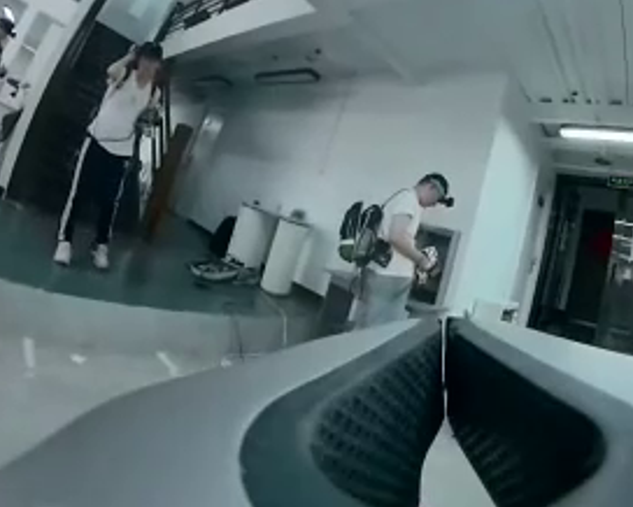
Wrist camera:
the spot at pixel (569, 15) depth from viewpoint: 67 inches
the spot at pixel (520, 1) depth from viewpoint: 72 inches
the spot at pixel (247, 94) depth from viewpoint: 247 inches
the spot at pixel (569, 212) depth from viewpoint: 189 inches
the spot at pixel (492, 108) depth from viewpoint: 111 inches
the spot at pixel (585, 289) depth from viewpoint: 180 inches
